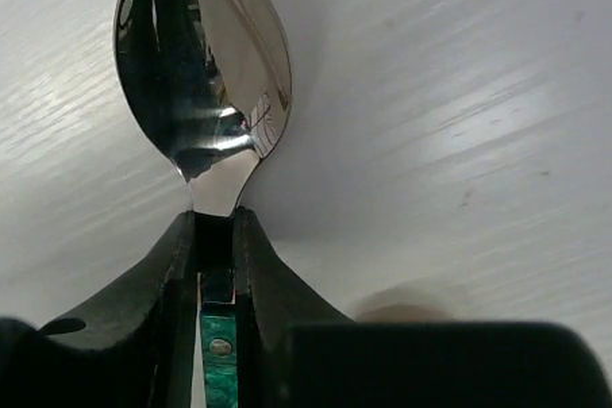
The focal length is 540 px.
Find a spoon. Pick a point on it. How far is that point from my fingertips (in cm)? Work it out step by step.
Where the fingertips would meet: at (219, 221), depth ≈ 14.9 cm
Spoon: at (200, 41), depth ≈ 11.4 cm
Forward = object depth − fingertip depth = 11.4 − 14.9 = -3.5 cm
Right of the fingertips ≈ -0.3 cm
Down from the fingertips ≈ -4.3 cm
Distance = √(forward² + right² + down²) = √((-3.5)² + (-0.3)² + (-4.3)²) = 5.6 cm
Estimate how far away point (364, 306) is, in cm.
15.3
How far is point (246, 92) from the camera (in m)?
0.119
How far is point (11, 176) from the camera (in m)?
0.154
